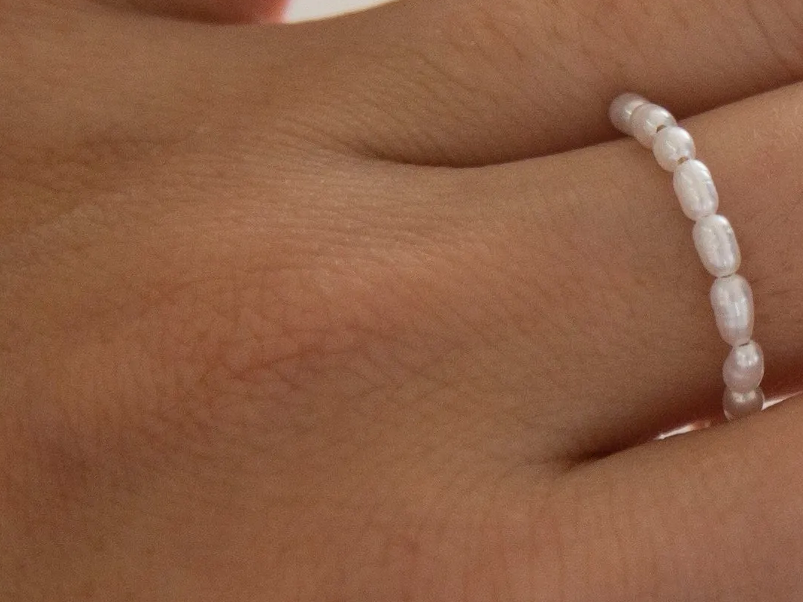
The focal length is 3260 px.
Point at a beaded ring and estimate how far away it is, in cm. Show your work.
Location: (706, 247)
Edge pixels: (640, 95), (764, 407)
Apparent size = sqrt((764 - 640)**2 + (407 - 95)**2) = 336 px
Physical size ~ 1.9 cm
Depth = focal length * physical size / apparent size = 3260 * 1.9 / 336 = 18.4 cm
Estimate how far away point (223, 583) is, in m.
0.178
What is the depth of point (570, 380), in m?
0.184
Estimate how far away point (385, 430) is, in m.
0.181
